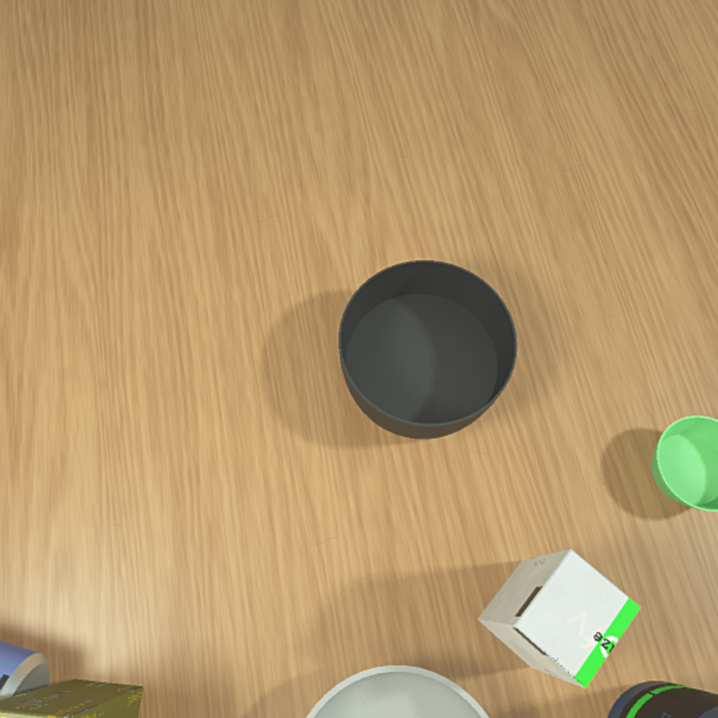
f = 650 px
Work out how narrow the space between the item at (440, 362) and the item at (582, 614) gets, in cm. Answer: 8cm
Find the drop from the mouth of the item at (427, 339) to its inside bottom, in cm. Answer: 4cm
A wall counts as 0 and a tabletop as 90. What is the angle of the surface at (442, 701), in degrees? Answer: 46°
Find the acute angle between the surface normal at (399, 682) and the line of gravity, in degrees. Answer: 48°
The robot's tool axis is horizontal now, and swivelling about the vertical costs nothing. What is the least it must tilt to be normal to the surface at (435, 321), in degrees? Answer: 90°
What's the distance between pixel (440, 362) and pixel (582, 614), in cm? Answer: 19cm
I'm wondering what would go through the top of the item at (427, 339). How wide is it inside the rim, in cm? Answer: 11cm
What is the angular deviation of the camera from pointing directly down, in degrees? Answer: 20°
